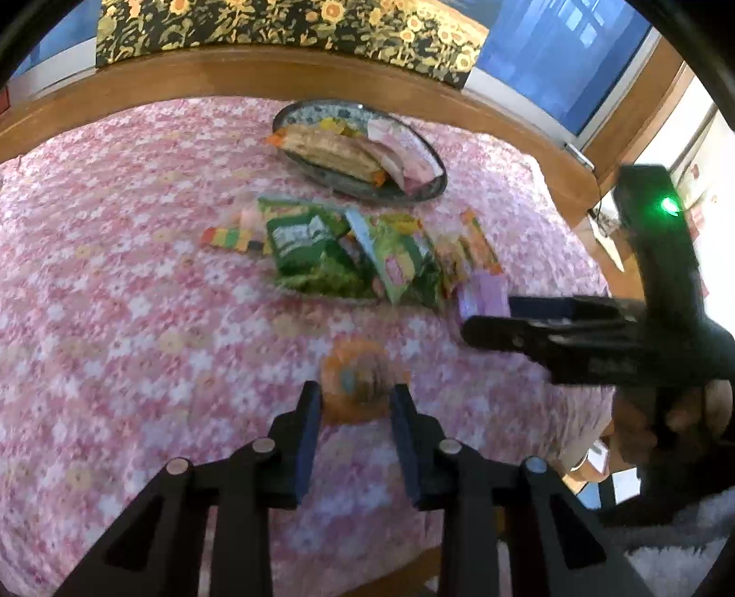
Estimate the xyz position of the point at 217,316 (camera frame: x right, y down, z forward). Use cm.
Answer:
(-7.5, 0.8, 13.1)

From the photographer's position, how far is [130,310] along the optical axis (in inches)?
4.47

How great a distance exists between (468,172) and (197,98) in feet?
1.073

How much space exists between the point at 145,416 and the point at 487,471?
0.135 m

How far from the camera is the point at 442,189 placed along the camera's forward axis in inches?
9.79

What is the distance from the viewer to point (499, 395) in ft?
0.494

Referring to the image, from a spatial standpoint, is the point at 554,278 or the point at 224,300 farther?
the point at 554,278

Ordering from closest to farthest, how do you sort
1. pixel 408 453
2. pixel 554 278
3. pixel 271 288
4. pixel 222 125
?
1. pixel 408 453
2. pixel 271 288
3. pixel 222 125
4. pixel 554 278

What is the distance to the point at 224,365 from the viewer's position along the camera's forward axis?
12.0 cm

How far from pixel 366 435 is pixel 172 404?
0.292 ft

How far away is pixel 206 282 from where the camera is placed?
0.454 feet

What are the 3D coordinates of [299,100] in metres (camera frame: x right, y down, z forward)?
(-0.072, -0.222, 0.261)

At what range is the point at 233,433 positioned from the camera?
10.5 centimetres

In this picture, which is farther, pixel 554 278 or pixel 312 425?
pixel 554 278

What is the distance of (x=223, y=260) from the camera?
14.9cm

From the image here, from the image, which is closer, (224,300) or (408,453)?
(408,453)

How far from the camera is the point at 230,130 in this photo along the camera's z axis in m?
0.221

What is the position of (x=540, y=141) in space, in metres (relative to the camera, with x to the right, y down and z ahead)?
(0.324, -0.296, 0.409)

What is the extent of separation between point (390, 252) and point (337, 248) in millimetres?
27

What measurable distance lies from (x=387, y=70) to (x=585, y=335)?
34.0 centimetres

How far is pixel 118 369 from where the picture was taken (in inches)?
3.82

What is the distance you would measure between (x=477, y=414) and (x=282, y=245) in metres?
0.135

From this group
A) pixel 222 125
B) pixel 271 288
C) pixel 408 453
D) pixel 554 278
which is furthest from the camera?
pixel 554 278
